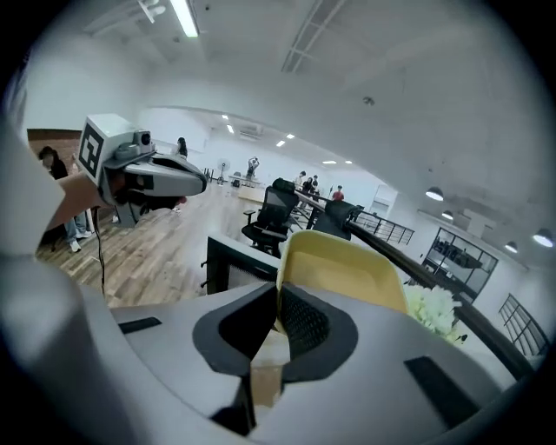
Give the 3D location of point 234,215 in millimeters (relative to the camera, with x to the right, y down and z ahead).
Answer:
(-1218, -127, 3436)

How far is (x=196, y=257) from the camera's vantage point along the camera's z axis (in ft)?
5.24

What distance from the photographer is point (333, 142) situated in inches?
110.41

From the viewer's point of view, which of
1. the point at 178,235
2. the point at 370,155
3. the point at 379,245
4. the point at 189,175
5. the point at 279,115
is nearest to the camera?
the point at 189,175

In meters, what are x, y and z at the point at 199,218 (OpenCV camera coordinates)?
(-1.780, -0.027, 2.669)

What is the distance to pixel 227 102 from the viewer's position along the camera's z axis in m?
2.03

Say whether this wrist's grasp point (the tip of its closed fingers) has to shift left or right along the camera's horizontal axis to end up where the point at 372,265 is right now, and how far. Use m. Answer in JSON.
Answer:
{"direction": "right", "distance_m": 0.157}

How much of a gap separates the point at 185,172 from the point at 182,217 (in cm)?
299.6

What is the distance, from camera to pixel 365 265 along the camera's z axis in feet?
0.60

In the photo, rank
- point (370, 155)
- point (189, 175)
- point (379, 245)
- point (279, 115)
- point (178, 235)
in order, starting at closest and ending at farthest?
point (189, 175) → point (379, 245) → point (178, 235) → point (279, 115) → point (370, 155)

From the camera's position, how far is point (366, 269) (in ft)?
0.60

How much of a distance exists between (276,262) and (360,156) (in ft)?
13.01

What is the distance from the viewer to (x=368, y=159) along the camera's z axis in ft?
10.14

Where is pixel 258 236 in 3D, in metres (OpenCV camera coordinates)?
(-0.273, 0.223, 1.695)

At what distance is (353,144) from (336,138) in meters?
0.50

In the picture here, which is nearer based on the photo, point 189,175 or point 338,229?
point 189,175

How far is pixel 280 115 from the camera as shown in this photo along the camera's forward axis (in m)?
2.33

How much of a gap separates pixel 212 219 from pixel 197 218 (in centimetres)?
33.1

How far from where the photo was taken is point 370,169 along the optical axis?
11.099 feet

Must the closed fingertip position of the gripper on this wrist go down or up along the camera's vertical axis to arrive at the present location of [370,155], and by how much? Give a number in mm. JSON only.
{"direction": "up", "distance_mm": 1827}

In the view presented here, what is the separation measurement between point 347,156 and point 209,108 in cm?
343.0

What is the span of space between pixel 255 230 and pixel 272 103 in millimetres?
2551

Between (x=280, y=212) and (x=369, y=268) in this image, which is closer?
(x=369, y=268)

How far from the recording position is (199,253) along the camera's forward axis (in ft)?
5.58

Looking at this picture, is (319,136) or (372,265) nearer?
(372,265)

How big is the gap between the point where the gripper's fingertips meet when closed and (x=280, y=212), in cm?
183.4

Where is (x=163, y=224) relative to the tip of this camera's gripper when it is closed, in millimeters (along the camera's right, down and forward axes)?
(-2126, 37, 1864)
